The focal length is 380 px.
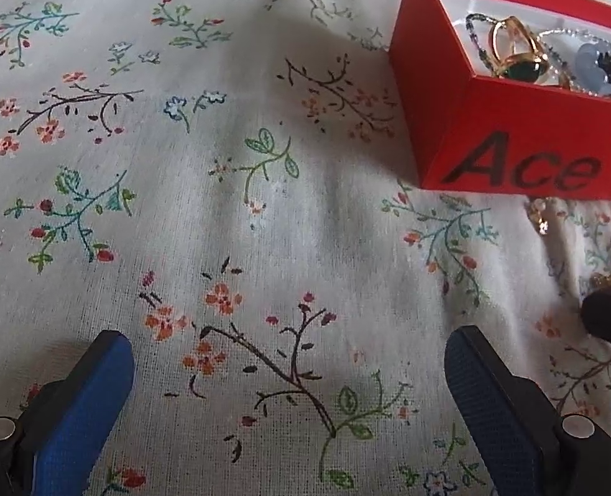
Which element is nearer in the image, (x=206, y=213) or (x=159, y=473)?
(x=159, y=473)

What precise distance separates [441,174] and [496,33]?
0.07m

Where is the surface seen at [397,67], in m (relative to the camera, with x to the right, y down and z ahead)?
(0.045, -0.087, 0.207)

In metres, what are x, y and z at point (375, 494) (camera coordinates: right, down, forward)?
(0.019, 0.066, 0.108)

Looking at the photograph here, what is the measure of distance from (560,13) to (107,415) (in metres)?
0.26

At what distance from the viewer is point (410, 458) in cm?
11.5

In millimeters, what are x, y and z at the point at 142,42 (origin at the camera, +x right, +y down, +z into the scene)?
(-75, -93, 185)

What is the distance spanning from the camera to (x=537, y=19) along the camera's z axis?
0.621 feet

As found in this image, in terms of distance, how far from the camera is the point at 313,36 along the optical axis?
0.20 meters

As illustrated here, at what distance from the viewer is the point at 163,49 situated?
184 millimetres

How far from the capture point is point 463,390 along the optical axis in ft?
0.35

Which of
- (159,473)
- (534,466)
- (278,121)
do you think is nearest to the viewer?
(534,466)

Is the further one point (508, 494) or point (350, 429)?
point (350, 429)

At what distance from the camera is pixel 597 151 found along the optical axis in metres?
0.16

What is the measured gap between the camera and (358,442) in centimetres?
11.7

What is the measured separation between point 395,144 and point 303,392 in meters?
0.11

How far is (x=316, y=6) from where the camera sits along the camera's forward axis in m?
0.22

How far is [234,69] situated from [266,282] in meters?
0.10

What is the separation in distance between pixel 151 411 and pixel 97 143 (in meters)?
0.10

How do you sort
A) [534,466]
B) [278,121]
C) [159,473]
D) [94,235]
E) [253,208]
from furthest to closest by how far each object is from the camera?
[278,121]
[253,208]
[94,235]
[159,473]
[534,466]

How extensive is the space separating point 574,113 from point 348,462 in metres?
0.14

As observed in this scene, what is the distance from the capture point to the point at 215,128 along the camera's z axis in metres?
0.17
